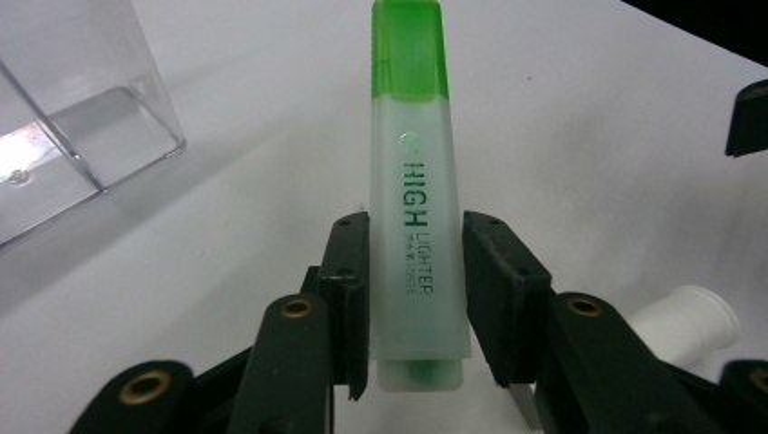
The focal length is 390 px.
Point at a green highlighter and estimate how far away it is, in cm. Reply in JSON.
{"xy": [419, 326], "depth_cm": 8.2}
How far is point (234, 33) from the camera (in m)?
0.243
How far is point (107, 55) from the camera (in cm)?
13.6
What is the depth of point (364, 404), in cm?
14.0
